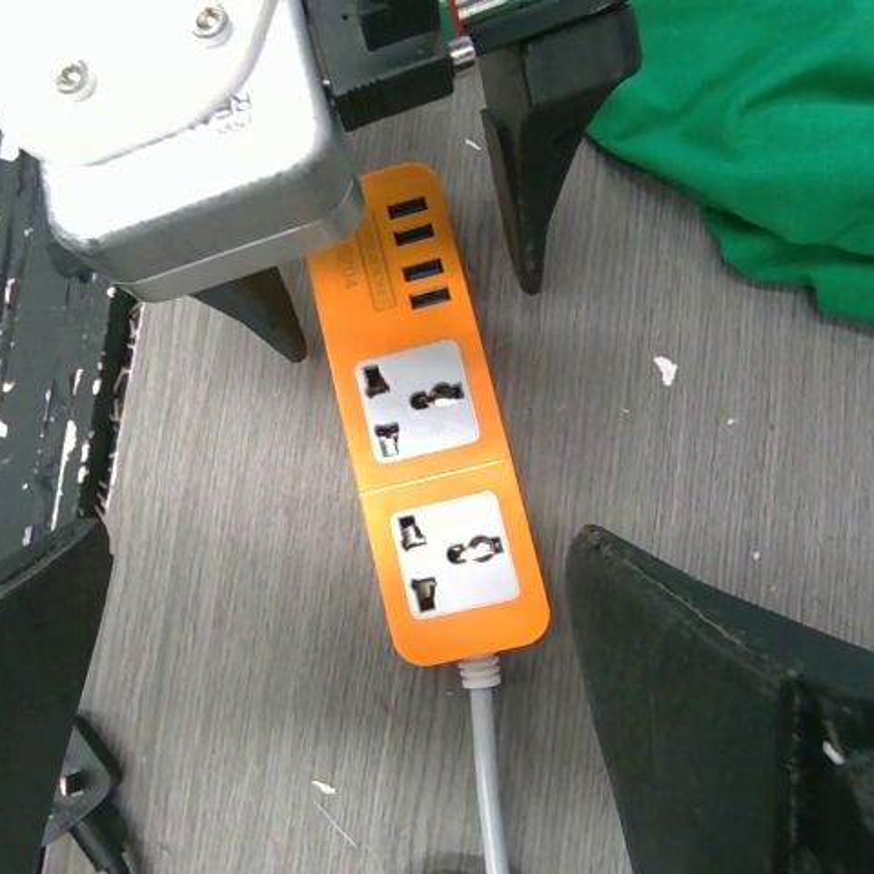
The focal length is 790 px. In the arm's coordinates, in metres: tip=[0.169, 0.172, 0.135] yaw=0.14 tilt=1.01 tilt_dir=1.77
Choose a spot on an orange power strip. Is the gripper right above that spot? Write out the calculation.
Orange power strip: pixel (459, 574)
Going straight down, the gripper lands at: (366, 545)
Error right in the image ≈ 0.028 m
Error up in the image ≈ -0.009 m
Image right, in the arm's axes = (cos(yaw), sin(yaw)) = (cos(0.14), sin(0.14)) = (0.990, 0.140)
Image up, in the arm's axes = (-sin(yaw), cos(yaw)) = (-0.140, 0.990)
Move = error right × image right + error up × image up = 0.028 × (0.990, 0.140) + (-0.009) × (-0.140, 0.990) = (0.029, -0.005) m
New position = tip + move = (0.169, 0.172) + (0.029, -0.005) = (0.198, 0.167) m
Length of the move = √(0.029² + (-0.005)²) = 0.029 m
Lined up (within 0.02 m)? 0.029 ≥ 0.02, so no
